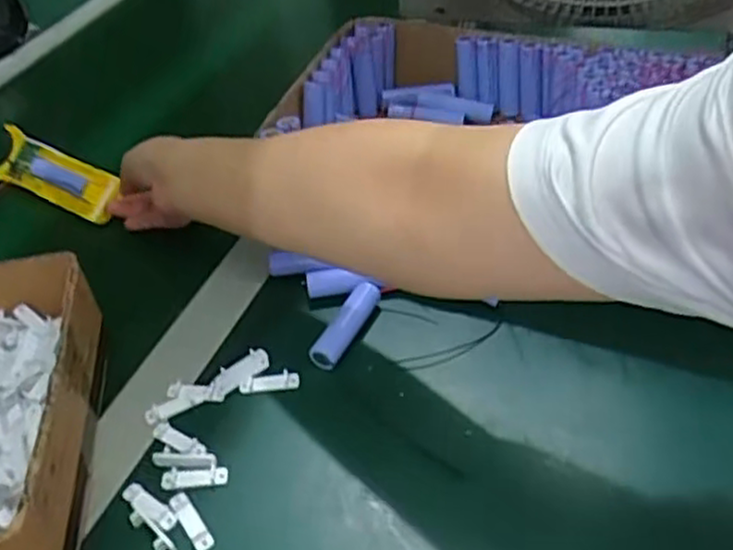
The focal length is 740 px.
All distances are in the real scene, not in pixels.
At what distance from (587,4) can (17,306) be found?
1.617ft

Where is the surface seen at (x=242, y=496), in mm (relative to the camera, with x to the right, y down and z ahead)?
(-68, 121, 410)

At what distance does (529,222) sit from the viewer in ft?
0.993

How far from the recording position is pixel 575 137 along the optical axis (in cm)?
29.9

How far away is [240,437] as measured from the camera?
0.437m

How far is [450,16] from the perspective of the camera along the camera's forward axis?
721 millimetres

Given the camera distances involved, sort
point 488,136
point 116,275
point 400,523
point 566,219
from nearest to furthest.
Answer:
point 566,219, point 488,136, point 400,523, point 116,275

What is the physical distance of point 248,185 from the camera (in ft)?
1.431

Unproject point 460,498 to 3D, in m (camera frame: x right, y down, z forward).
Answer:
(0.050, 0.119, 0.404)

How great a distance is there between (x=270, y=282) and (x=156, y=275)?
4.70 inches

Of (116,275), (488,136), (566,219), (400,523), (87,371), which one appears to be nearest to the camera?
(566,219)

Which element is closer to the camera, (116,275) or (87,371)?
(87,371)

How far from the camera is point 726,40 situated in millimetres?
658

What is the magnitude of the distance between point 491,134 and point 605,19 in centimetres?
35.7

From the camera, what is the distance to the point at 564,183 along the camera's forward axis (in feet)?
0.962

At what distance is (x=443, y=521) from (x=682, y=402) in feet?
0.527

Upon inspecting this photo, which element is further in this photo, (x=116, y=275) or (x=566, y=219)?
(x=116, y=275)

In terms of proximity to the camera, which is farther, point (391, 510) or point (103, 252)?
point (103, 252)

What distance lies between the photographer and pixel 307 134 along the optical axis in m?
0.420

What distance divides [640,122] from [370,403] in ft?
0.787

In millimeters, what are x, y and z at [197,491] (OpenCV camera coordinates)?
(-94, 120, 414)

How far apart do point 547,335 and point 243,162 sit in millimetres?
219

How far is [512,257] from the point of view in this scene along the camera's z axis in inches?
13.29
